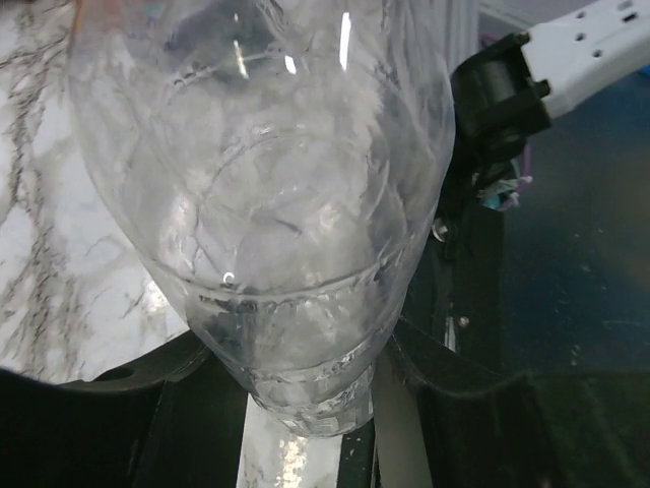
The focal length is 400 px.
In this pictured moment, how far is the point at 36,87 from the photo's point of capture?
1.140ft

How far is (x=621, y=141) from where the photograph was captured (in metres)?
0.56

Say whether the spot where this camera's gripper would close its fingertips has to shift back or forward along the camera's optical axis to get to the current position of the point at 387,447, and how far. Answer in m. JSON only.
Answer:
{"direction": "back", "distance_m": 0.052}

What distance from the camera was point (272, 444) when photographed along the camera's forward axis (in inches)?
12.69

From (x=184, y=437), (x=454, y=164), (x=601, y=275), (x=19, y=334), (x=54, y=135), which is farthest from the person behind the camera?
(x=601, y=275)

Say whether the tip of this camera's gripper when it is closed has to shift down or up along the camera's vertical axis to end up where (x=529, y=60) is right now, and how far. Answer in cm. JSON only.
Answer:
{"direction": "up", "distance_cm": 16.8}

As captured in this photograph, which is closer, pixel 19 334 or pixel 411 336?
pixel 411 336

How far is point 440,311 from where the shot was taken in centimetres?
40.2

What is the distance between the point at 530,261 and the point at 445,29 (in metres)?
0.33

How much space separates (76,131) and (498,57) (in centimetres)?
36.8

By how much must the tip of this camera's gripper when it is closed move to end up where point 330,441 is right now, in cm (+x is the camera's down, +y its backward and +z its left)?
(14.5, -18.6, -0.9)

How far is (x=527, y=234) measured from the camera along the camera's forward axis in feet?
1.53

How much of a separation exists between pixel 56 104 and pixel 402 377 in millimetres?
403

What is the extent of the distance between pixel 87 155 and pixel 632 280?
62.3 cm

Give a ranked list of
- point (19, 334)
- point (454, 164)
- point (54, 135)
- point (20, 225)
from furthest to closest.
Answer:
point (454, 164), point (54, 135), point (20, 225), point (19, 334)

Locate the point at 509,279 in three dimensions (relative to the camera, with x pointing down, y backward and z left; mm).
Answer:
(33, -439, -201)

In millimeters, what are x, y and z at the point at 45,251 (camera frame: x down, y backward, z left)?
(2, -313, 225)

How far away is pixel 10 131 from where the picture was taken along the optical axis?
1.086 feet

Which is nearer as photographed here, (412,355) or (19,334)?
(412,355)

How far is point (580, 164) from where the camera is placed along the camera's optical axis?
0.53m

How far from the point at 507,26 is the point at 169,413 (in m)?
0.68

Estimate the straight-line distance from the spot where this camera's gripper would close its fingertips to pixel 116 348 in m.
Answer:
0.23

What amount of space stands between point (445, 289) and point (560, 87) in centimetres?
20.6

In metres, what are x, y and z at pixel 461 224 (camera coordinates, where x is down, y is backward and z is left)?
(-0.027, -0.433, -0.146)

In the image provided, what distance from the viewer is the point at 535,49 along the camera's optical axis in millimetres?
311

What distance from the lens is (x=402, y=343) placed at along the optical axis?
0.09 meters

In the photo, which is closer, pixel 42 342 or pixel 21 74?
pixel 42 342
